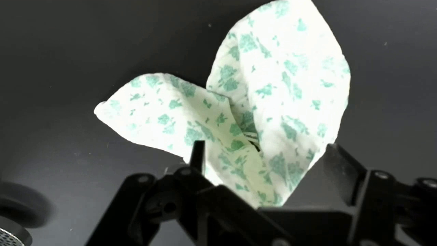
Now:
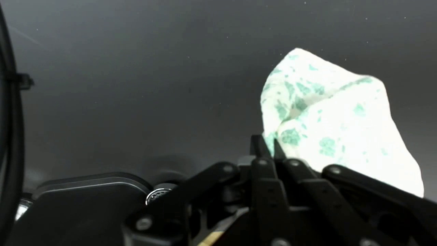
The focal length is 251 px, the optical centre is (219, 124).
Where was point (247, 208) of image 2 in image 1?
on the gripper
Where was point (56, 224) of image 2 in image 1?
out of view
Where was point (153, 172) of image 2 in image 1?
out of view
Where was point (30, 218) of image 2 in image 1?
out of view
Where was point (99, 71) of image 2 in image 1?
out of view
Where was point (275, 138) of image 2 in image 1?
moved
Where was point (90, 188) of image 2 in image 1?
out of view
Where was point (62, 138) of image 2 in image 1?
out of view
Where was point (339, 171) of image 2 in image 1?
on the gripper
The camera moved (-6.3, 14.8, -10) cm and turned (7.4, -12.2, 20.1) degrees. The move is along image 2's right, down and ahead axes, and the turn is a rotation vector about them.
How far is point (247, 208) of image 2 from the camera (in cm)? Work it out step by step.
Same point in image 1: it moves with the camera, so can't triangulate
Depth by eye ≈ 12.8 cm
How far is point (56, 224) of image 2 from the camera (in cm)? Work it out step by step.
Same point in image 1: out of view, so can't triangulate
Depth by eye ≈ 43.7 cm
